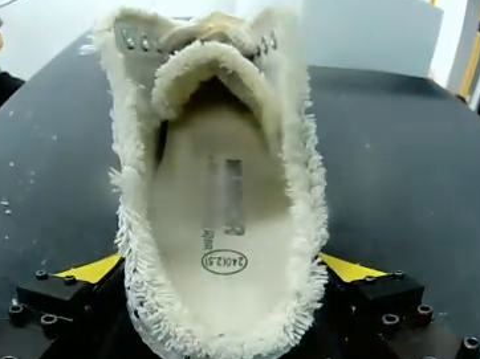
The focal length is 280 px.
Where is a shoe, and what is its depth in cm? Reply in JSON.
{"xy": [222, 111], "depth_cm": 15.4}
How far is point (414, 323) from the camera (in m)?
0.055
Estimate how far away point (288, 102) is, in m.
0.101
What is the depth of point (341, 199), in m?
0.163
